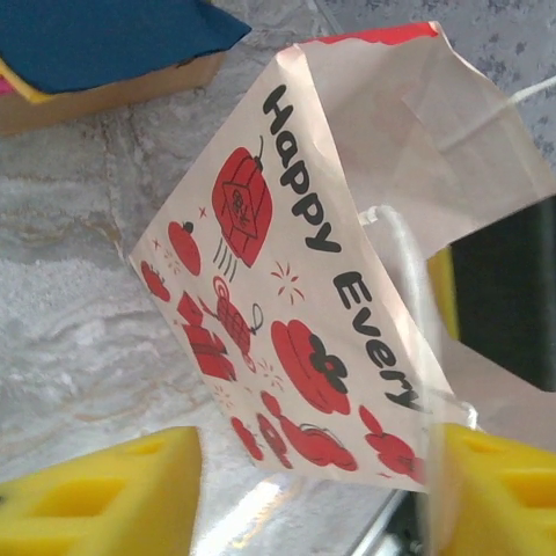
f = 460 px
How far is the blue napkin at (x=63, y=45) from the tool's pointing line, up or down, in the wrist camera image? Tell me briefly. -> Should be 84 millimetres up.
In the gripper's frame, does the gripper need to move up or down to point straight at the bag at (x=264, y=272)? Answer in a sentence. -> Move down.
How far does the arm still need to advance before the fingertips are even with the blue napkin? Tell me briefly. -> Estimated 305 millimetres.
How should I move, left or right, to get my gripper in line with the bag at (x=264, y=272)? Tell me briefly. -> left
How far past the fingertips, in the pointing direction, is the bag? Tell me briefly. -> Close to 130 millimetres.
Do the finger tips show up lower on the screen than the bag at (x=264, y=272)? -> Yes.
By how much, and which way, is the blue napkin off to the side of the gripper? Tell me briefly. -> Estimate: 184 millimetres left.
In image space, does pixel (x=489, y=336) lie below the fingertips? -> No.
